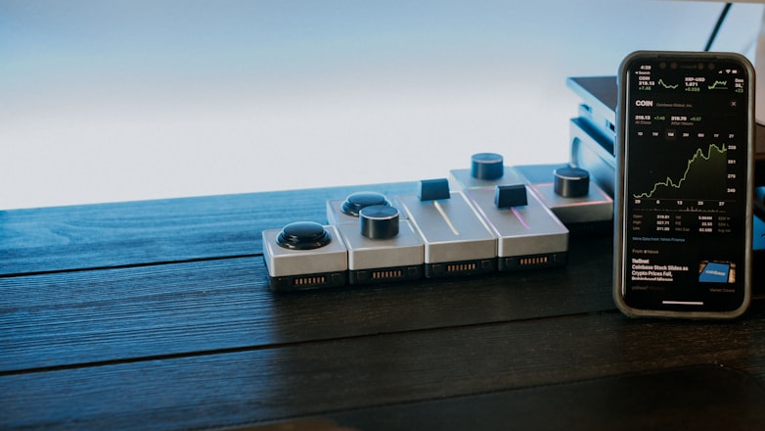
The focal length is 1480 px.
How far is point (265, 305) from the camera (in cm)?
85.2
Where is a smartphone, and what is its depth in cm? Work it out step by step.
Pixel: (685, 185)
Opposite edges: (681, 316), (687, 54)
Apparent size = sqrt((687 - 681)^2 + (316 - 54)^2) = 262 px
Physical size: about 15.0 cm
Depth = focal length * physical size / apparent size = 1480 * 15.0 / 262 = 84.7 cm
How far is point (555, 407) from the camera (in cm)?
75.2
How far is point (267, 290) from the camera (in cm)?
87.0
